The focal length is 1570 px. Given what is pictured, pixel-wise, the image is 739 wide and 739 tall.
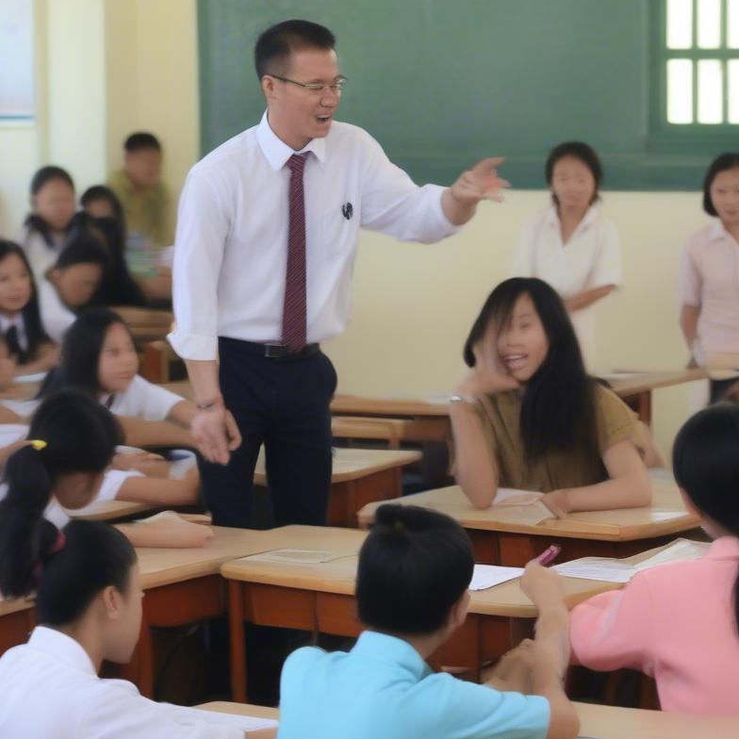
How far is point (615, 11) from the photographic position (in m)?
6.66

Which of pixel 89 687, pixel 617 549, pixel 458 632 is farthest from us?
pixel 617 549

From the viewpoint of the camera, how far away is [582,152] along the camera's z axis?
617cm

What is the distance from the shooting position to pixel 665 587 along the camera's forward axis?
241cm

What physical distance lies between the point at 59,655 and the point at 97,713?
116 mm

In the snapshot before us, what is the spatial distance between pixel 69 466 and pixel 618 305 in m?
4.14

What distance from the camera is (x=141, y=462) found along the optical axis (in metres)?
4.18

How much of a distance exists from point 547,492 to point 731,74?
3.32m

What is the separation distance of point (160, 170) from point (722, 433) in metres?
5.58

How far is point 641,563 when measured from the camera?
3.13 m

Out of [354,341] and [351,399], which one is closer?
[351,399]

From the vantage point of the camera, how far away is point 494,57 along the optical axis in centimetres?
695

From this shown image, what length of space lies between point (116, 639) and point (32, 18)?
5.70m

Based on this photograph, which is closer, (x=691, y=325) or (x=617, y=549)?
(x=617, y=549)

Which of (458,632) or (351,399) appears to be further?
(351,399)

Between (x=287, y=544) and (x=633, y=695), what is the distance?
81cm

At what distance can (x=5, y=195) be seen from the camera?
772 cm

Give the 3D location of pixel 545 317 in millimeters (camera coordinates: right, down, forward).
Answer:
(422, -126, 3753)

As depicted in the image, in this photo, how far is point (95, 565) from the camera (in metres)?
2.34

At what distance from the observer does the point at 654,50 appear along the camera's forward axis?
6639 mm

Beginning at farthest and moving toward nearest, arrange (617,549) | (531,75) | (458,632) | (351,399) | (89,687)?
(531,75)
(351,399)
(617,549)
(458,632)
(89,687)

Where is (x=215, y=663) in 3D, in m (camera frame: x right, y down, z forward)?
(-0.37, 0.71, 3.80)

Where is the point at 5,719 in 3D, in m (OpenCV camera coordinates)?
(-0.51, 0.49, 2.22)
